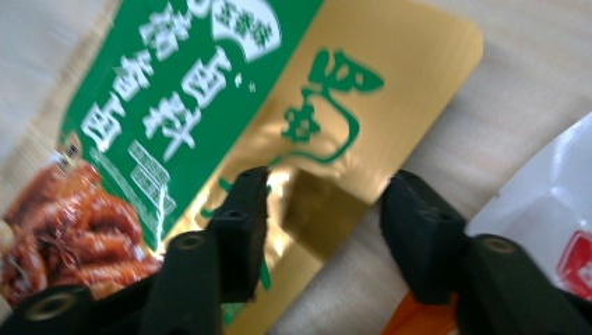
Range to the point at (420, 207)?
a: 72 mm
b: 133 mm
a
Would the point at (249, 31) be more than 50 mm from the camera in this shot?
a: No
b: Yes
b
Estimate the distance from the camera to the point at (481, 226).
a: 224 mm
b: 481 mm
c: 104 mm
c
